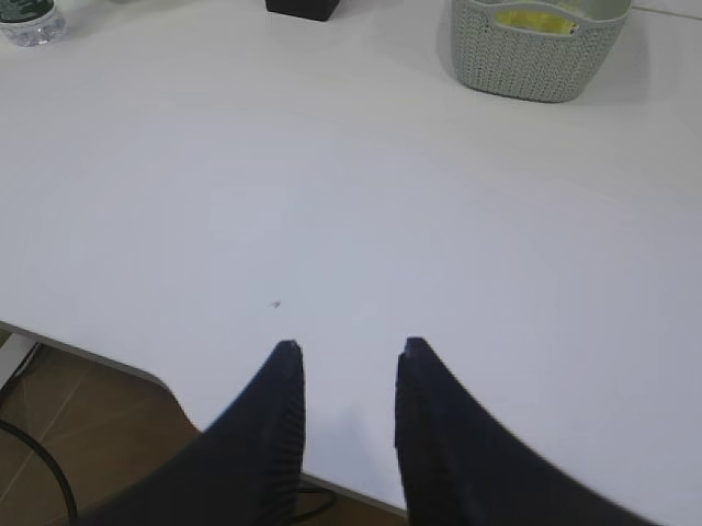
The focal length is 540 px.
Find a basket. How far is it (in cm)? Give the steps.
Pixel: (522, 63)
Opposite edges: (453, 50), (609, 50)
Apparent size = 609 - 453 = 156 px
Actual size ≈ 13.2 cm
Distance from the camera = focal length * actual size / apparent size = 540 * 13.2 / 156 = 45.7 cm
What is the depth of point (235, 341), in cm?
35.8
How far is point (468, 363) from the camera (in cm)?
34.8
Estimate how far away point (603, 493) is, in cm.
30.1
